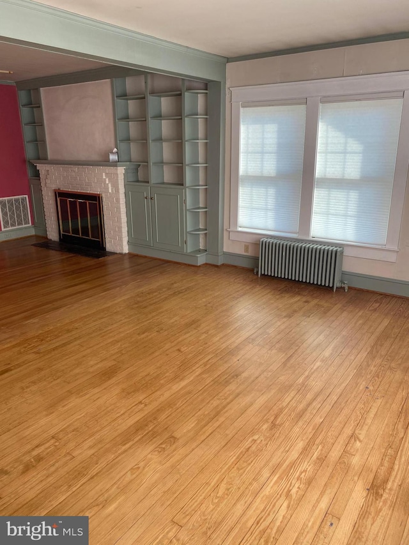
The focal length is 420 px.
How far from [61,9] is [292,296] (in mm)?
3670

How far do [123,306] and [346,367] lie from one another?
8.12 feet

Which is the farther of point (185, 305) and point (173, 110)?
point (173, 110)

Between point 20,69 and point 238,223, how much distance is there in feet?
13.4

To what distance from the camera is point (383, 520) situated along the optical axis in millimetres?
2049

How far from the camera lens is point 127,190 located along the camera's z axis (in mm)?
6703

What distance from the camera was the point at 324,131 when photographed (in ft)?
16.5

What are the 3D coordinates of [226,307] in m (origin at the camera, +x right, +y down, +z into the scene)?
(0.25, 0.39, 4.73)

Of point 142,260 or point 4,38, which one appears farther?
point 142,260

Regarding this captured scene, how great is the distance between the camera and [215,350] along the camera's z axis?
3732 mm

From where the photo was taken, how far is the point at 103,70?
20.7 ft

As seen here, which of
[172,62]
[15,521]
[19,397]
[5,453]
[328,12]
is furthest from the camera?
[172,62]

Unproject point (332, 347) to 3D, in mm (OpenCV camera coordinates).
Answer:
(1146, 674, 3785)

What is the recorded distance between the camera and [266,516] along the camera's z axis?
2.07 metres

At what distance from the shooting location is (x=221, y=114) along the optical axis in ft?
18.7

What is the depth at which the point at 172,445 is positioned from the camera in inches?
101

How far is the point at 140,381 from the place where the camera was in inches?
127

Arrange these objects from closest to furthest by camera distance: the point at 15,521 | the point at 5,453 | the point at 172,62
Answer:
the point at 15,521, the point at 5,453, the point at 172,62

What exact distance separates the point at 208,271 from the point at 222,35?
9.65ft

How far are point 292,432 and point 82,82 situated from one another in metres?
6.23

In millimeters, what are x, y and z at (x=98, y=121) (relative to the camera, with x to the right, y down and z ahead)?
(-1702, -2426, 6809)

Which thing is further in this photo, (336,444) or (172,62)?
(172,62)

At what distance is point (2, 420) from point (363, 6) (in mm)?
4209
